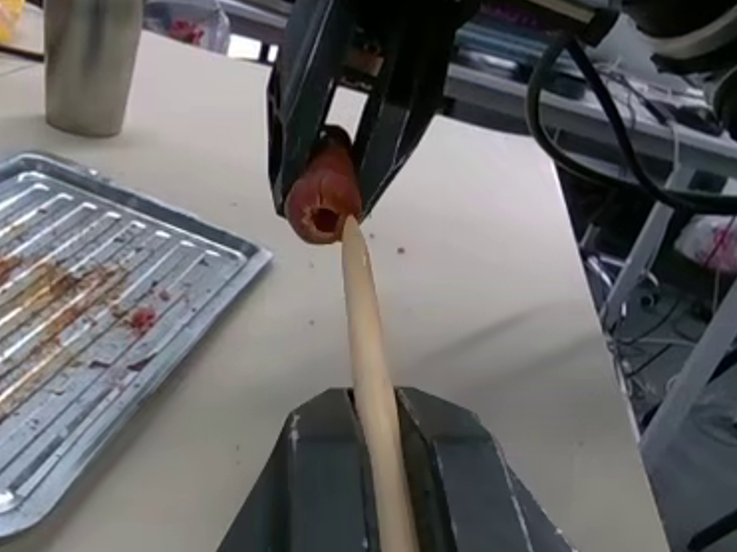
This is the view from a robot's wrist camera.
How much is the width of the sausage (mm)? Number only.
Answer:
15
